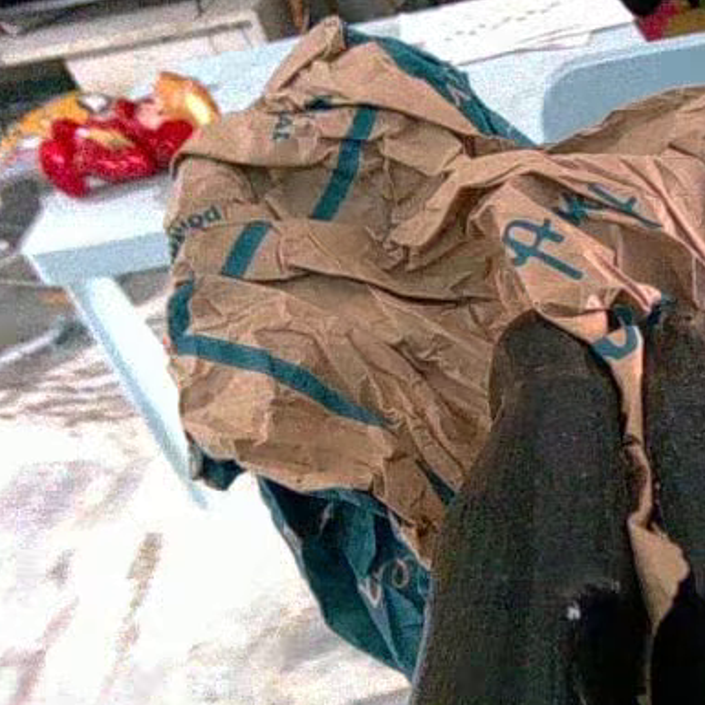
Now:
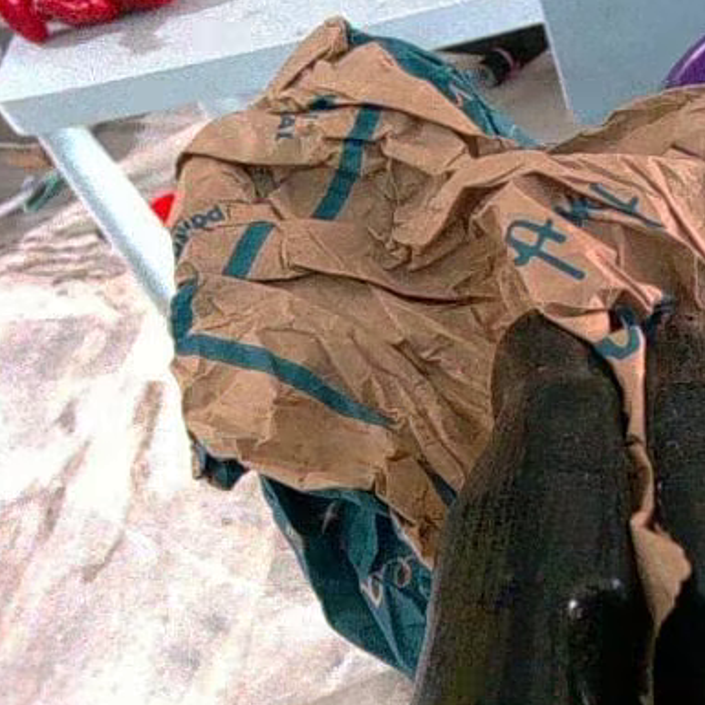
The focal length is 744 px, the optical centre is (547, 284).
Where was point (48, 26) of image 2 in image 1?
[87, 182]
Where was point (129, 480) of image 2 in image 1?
[114, 644]
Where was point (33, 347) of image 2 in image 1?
[37, 492]
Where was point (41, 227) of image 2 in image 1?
[63, 367]
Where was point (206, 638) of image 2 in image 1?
out of view
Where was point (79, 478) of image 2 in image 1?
[59, 642]
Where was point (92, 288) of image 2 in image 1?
[104, 430]
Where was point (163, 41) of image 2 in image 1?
hidden
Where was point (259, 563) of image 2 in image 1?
out of view
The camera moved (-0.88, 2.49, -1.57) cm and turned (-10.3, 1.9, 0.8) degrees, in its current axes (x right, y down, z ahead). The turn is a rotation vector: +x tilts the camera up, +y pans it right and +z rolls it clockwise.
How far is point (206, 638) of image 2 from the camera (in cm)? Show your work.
Same point in image 1: out of view, so can't triangulate
Estimated depth ≈ 85.5 cm
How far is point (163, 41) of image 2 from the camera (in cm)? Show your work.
Same point in image 1: hidden, so can't triangulate
Estimated depth ≈ 77.3 cm
